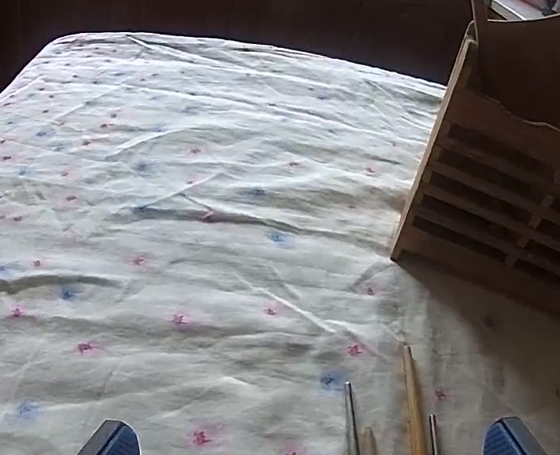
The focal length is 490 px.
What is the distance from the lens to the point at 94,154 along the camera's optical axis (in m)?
0.321

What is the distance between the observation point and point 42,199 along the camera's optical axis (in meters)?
0.277

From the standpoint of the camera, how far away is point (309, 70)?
49.0cm

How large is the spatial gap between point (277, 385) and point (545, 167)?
17.5 centimetres

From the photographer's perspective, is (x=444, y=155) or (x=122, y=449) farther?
(x=444, y=155)

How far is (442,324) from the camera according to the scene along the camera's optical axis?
0.253 m

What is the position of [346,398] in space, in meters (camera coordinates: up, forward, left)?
(-0.077, 0.207, -0.030)

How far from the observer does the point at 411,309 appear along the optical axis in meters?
0.259

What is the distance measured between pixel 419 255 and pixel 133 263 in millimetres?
170

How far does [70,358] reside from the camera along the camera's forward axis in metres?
0.198

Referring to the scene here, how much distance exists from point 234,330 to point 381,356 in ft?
0.239

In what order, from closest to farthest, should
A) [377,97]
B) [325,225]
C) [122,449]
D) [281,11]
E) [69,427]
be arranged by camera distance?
[122,449], [69,427], [325,225], [377,97], [281,11]

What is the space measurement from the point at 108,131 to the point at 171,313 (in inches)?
7.23

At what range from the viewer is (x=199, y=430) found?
0.602ft

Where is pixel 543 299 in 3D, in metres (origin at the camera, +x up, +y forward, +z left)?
(-0.042, 0.270, -0.164)

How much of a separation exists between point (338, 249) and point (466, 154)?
0.308ft

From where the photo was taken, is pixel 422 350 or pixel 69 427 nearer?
pixel 69 427

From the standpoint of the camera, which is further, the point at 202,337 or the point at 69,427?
the point at 202,337

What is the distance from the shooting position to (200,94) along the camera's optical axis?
41.6 cm

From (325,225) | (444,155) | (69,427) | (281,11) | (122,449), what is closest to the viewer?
(122,449)

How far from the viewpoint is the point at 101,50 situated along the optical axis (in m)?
0.472

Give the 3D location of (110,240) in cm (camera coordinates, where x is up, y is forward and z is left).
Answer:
(-0.6, 25.9, 9.4)

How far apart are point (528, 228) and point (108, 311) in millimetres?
227
